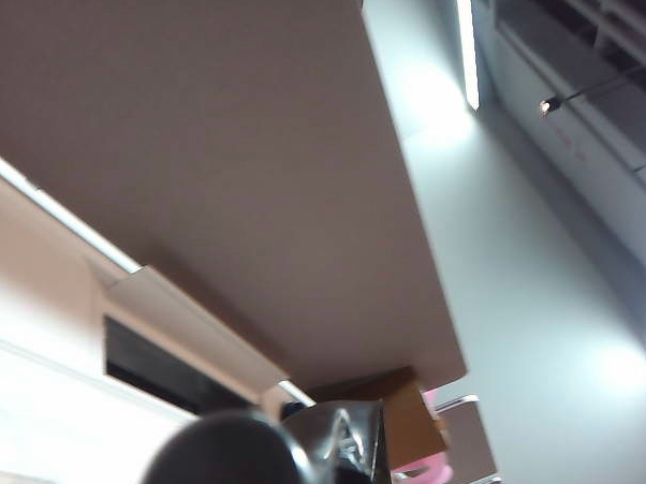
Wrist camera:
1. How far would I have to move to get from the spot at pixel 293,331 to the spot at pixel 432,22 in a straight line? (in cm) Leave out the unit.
385.5
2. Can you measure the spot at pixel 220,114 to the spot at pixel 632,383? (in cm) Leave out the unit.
341.9
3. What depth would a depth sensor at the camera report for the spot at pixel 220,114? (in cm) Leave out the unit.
40.5
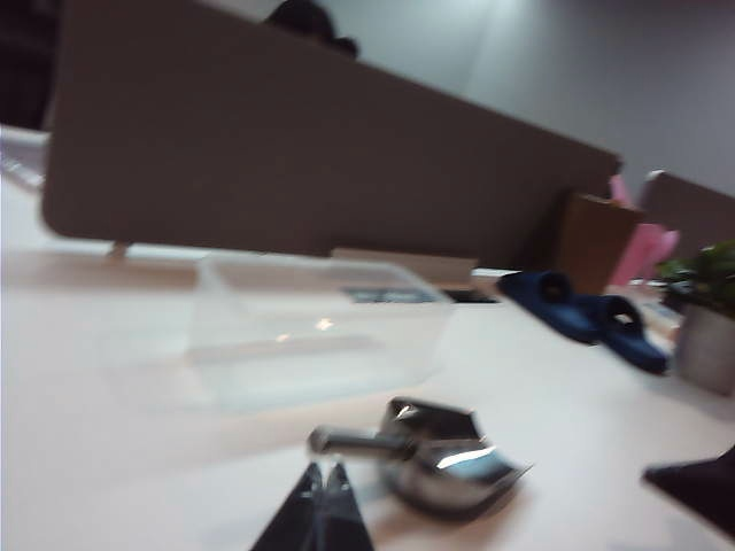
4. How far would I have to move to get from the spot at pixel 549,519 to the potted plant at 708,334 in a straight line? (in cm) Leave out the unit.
57.5
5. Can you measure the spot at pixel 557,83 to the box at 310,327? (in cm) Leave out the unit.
388.8
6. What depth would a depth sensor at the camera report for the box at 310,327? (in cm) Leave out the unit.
47.7
